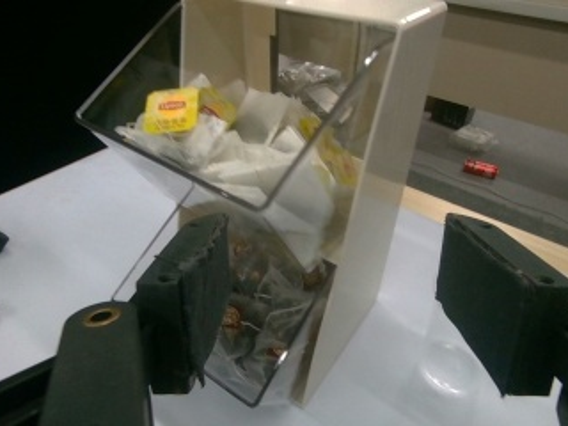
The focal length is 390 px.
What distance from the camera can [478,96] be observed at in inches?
55.85

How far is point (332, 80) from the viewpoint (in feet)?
0.752

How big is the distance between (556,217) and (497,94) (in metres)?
0.531

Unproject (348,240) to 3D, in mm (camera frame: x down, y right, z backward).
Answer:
(15, 36, -215)

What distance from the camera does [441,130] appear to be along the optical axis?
6.461 feet

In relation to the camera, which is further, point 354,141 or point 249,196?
point 354,141

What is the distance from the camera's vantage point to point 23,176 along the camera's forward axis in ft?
3.866

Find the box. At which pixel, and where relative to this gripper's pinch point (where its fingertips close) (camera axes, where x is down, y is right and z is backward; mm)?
(368,178), offset (-25, 31, -89)

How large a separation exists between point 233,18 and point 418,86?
130mm

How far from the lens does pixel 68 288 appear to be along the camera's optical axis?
37.2cm

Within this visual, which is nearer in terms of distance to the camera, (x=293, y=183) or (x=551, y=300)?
(x=551, y=300)

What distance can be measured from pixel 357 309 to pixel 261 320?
0.083m

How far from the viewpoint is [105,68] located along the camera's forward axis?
120.9 centimetres

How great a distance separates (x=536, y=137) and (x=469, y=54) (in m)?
0.877

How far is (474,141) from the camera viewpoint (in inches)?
71.33

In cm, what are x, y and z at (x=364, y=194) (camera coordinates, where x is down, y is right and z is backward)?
(-1.0, 4.4, -20.7)

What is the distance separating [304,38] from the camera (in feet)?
0.754

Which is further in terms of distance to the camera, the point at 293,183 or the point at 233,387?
the point at 233,387
